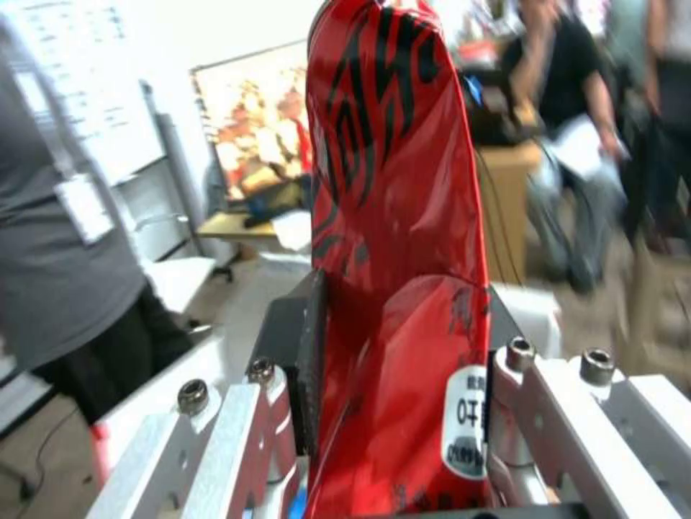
estimated depth of the spot at column 507, row 256: 57.6 inches.
more distant: the spot at column 55, row 145 or the spot at column 579, row 149: The spot at column 579, row 149.
real distance the spot at column 50, row 326 to the spot at column 507, row 256: 59.4 inches.
the spot at column 104, row 376 depth value: 33.5 inches.
the spot at column 50, row 326 range from camera: 30.2 inches.
the spot at column 29, row 340 z-depth: 30.0 inches.
distance from camera to the spot at column 29, row 337: 29.9 inches.
the spot at column 579, row 149 → the spot at column 104, row 376 length: 76.0 inches.
